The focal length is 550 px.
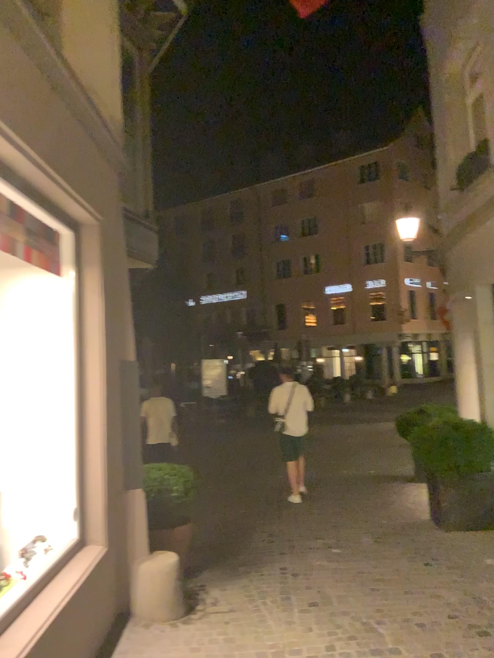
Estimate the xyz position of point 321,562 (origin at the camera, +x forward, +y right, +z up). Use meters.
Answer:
(4.77, 0.66, -2.10)

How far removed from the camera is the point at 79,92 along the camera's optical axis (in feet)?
10.8

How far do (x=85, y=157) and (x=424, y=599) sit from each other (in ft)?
12.7

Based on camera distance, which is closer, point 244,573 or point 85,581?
point 85,581

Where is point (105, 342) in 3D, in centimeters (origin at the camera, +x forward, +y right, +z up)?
(399, -102, -15)

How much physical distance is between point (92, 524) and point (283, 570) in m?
1.80

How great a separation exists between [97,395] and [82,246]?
41.8 inches

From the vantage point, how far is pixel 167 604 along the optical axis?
3.93 m

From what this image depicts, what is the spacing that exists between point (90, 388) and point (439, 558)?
3322mm

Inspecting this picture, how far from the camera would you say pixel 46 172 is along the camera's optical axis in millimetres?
2863

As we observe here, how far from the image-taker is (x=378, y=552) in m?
4.93

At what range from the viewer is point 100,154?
3664 mm

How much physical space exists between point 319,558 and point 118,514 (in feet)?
6.35

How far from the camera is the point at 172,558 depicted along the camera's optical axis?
4.08m

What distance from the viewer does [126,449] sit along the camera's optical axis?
416 cm

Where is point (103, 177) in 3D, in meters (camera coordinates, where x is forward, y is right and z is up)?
(3.74, -0.97, 0.98)

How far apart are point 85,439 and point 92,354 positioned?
0.59m

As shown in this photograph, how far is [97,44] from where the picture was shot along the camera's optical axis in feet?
11.9

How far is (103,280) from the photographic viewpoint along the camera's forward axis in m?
3.97
